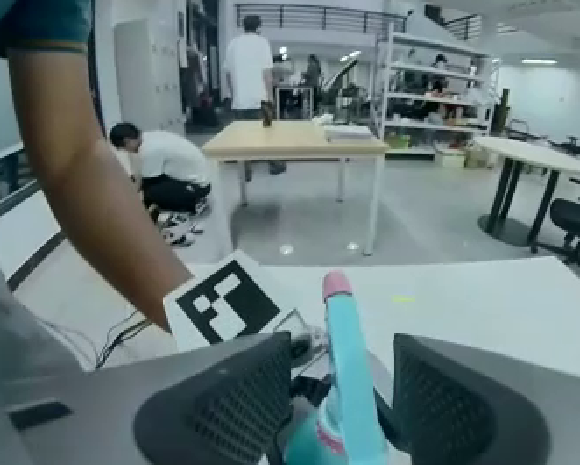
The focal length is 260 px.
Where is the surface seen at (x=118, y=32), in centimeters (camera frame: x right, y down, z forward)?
(-200.6, -212.7, 229.8)

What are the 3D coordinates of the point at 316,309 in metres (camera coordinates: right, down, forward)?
(0.039, 0.120, 0.404)

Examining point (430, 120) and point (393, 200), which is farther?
point (430, 120)

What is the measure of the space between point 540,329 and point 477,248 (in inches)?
71.10

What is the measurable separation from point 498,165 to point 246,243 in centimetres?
435.3

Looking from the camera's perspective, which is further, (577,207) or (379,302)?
(577,207)

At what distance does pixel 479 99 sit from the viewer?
3.21 metres

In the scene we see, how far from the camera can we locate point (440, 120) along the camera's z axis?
349.3cm

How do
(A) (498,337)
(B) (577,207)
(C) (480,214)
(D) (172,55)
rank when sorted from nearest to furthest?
1. (A) (498,337)
2. (B) (577,207)
3. (C) (480,214)
4. (D) (172,55)

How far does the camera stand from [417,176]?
307.4cm

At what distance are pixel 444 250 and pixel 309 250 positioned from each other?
1016mm

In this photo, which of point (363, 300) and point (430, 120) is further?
point (430, 120)

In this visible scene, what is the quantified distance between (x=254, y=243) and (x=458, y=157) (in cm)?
341.5

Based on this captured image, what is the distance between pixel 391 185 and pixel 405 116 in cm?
162.4

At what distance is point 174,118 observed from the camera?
3.36m

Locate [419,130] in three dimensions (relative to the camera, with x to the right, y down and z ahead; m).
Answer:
(2.068, -1.650, 3.742)

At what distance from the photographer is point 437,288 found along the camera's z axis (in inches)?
16.00

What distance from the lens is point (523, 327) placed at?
0.30 meters

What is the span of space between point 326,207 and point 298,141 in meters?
1.00

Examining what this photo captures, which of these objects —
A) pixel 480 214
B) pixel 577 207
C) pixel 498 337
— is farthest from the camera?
pixel 480 214

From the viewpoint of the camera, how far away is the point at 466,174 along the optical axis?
3.19 metres

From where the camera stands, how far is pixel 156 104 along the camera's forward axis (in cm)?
278.6

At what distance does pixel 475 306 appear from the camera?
1.179 feet
